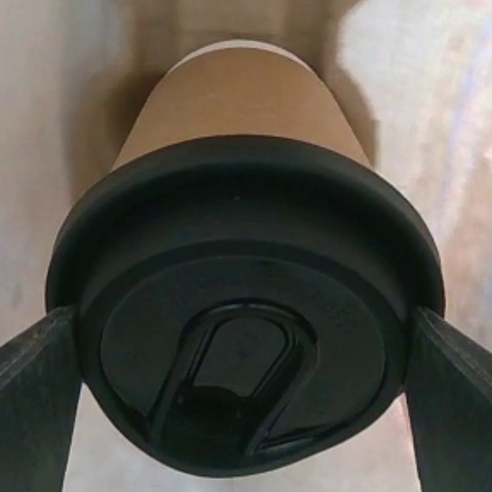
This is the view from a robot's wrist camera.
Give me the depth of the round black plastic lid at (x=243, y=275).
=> approx. 12.9 centimetres
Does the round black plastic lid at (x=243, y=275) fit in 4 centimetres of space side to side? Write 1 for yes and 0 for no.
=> 0
